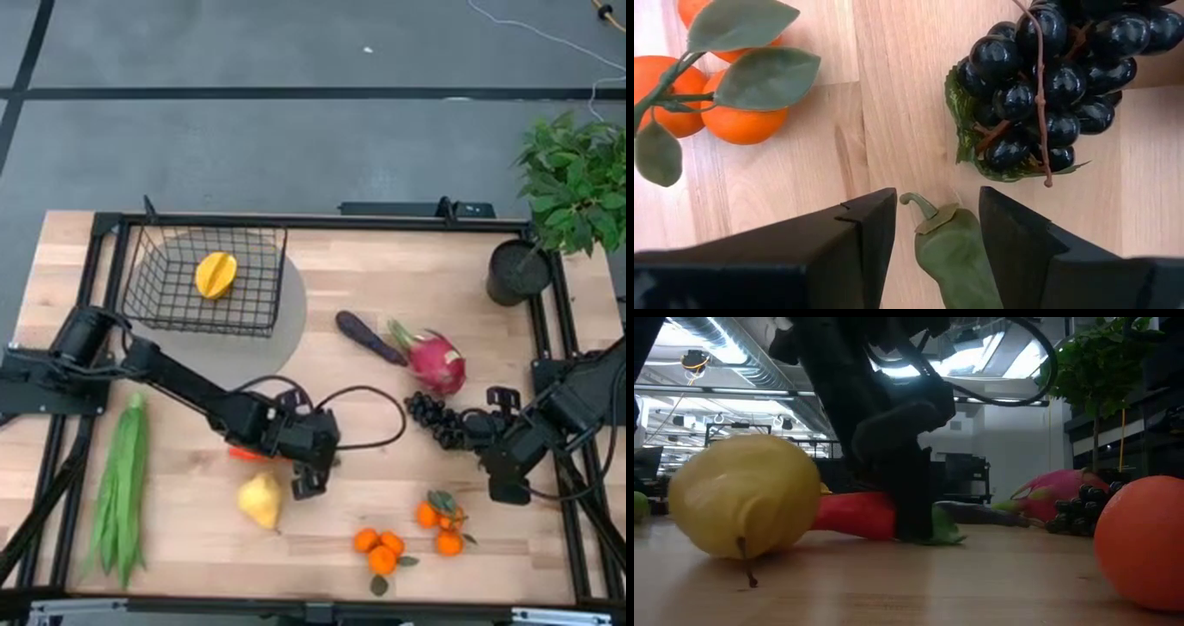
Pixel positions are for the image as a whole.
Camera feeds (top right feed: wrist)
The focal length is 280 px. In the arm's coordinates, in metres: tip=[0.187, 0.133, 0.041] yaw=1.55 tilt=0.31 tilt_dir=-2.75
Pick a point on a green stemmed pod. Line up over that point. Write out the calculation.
Green stemmed pod: pixel (956, 257)
Where the gripper would land: (939, 180)
Gap right in the picture: about 0.010 m
Gap up in the picture: about -0.033 m
Picture right, in the arm's axes = (cos(yaw), sin(yaw)) = (cos(1.55), sin(1.55)) = (0.021, 1.000)
Picture up, in the arm's axes = (-sin(yaw), cos(yaw)) = (-1.000, 0.021)
Move = gap right * picture right + gap up * picture up = 0.010 * (0.021, 1.000) + (-0.033) * (-1.000, 0.021) = (0.033, 0.009) m
Target = tip + move = (0.187, 0.133) + (0.033, 0.009) = (0.220, 0.142) m
Distance to move = sqrt(0.033^2 + 0.009^2) = 0.034 m
Lined up already (within 0.02 m)? 0.034 >= 0.02, so no
